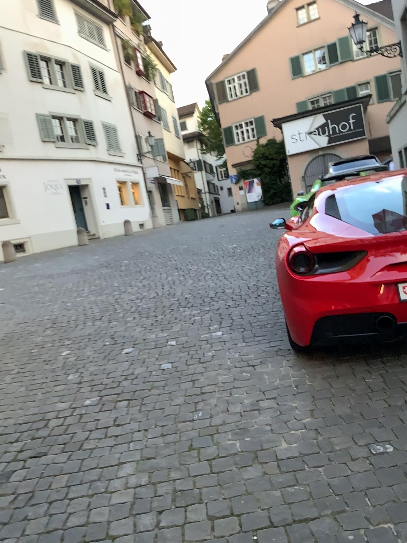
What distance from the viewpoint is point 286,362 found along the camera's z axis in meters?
3.33

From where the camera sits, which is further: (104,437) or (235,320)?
(235,320)

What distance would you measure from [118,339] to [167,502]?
2.70m

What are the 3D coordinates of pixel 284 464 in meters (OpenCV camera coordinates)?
(0.39, 0.95, 2.16)

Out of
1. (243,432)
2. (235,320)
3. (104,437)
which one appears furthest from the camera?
(235,320)

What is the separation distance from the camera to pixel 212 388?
10.3 ft

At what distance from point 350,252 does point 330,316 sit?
422 mm

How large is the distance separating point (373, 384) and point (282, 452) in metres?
0.84

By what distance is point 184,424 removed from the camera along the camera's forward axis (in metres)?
2.70

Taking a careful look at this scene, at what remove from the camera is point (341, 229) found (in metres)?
3.28

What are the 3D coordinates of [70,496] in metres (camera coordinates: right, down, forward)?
(-0.65, 1.13, 2.21)

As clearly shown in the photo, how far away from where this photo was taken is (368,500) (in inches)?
72.6

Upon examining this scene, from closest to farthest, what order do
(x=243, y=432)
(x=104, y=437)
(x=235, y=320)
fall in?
(x=243, y=432) → (x=104, y=437) → (x=235, y=320)

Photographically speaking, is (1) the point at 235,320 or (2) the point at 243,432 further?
(1) the point at 235,320

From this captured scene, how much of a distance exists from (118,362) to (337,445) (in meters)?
2.22

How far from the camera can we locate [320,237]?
308cm

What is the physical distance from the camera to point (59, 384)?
3.69 m

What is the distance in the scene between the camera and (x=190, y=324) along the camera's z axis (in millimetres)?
4738

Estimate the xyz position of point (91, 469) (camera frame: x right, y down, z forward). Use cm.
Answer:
(-59, 108, 241)

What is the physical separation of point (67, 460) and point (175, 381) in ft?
3.34

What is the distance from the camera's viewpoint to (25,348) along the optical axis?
4867mm

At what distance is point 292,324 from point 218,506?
1402 mm
